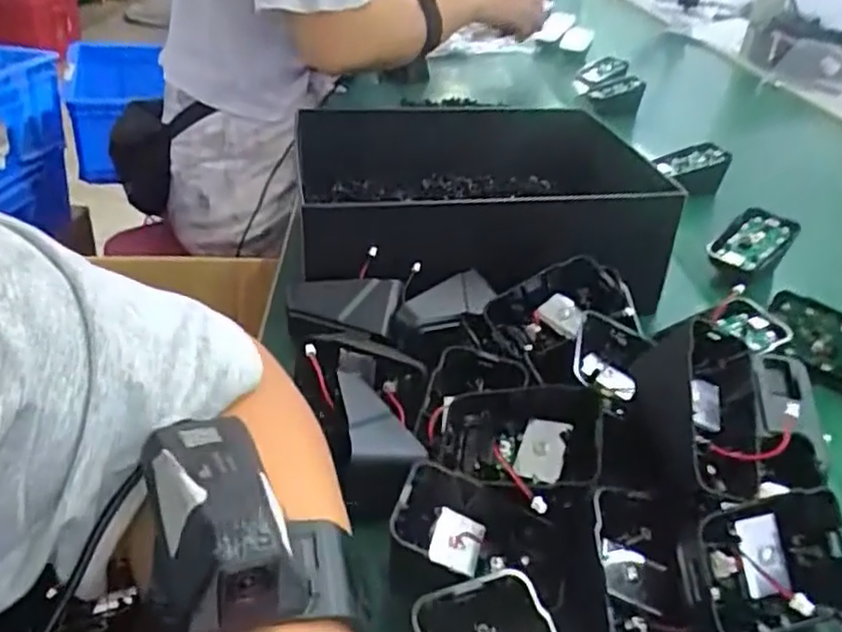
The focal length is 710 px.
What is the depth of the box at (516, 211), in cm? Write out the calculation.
Edges: (300, 182), (681, 219)
Actual span ≈ 27.3 cm
Apparent span = √((681 − 300)² + (219 − 182)²) = 383 px
Distance from the camera = focal length × actual span ÷ apparent span = 710 × 27.3 ÷ 383 = 50.6 cm
